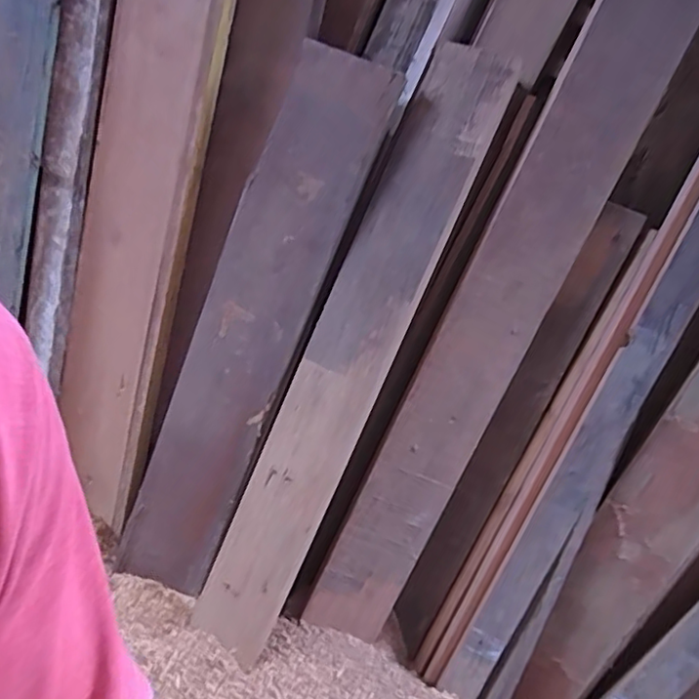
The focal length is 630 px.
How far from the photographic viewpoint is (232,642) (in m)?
0.808

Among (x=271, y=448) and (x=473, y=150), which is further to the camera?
(x=271, y=448)

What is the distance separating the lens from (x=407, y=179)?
2.418 ft

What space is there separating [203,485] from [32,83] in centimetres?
55.7

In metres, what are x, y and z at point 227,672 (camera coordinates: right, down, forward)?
(-0.153, 0.407, 0.791)

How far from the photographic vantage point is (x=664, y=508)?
2.453ft

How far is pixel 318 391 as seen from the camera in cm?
77.0

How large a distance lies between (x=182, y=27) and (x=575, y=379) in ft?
2.064

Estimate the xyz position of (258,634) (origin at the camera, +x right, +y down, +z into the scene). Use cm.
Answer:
(-11.6, 36.3, 79.9)

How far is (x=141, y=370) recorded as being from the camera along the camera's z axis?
86.4 centimetres

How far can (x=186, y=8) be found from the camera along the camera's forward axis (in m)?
0.734

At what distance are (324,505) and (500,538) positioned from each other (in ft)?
0.781

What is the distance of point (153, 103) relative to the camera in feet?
2.510

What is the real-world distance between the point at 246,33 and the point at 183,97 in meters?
0.111

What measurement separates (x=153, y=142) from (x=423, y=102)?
333 mm

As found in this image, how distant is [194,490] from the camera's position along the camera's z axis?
866 mm

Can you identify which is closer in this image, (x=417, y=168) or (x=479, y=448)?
(x=417, y=168)

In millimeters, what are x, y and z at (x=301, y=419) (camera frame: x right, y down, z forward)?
(-60, 87, 781)

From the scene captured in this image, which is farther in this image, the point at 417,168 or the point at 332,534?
the point at 332,534

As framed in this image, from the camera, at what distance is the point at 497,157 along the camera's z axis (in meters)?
0.734

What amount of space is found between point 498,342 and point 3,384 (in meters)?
0.602
